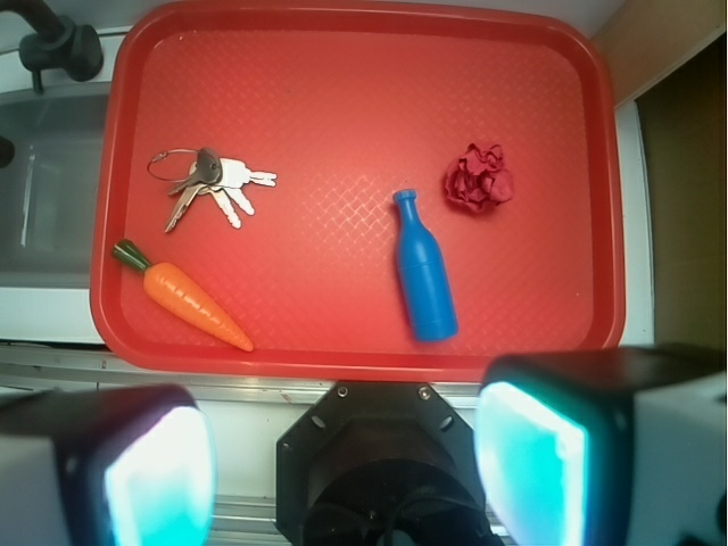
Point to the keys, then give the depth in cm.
x=209, y=182, 28 centimeters
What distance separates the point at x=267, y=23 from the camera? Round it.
The camera is 30 centimeters from the point at x=267, y=23.
